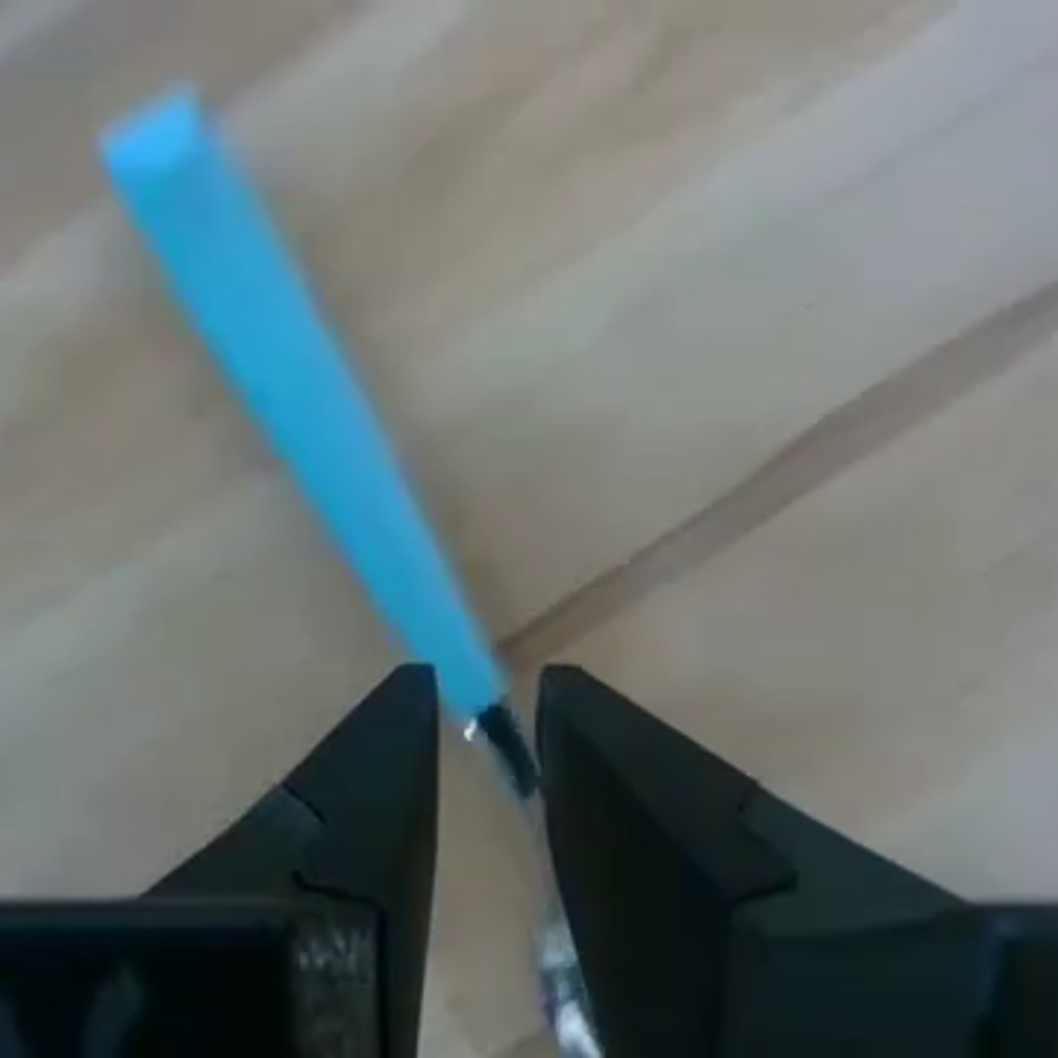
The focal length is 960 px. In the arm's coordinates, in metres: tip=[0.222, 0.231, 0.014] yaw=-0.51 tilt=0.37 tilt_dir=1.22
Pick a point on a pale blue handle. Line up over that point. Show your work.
Pale blue handle: at (201, 218)
Where the gripper would land: (486, 679)
Gap right in the picture: about -0.039 m
Gap up in the picture: about 0.063 m
Picture right, in the arm's axes = (cos(yaw), sin(yaw)) = (cos(-0.51), sin(-0.51)) = (0.873, -0.488)
Picture up, in the arm's axes = (-sin(yaw), cos(yaw)) = (0.488, 0.873)
Move = gap right * picture right + gap up * picture up = -0.039 * (0.873, -0.488) + 0.063 * (0.488, 0.873) = (-0.003, 0.074) m
Target = tip + move = (0.222, 0.231) + (-0.003, 0.074) = (0.219, 0.305) m
Distance to move = sqrt((-0.003)^2 + 0.074^2) = 0.074 m
Lined up before the move (within 0.02 m)? 0.074 >= 0.02, so no
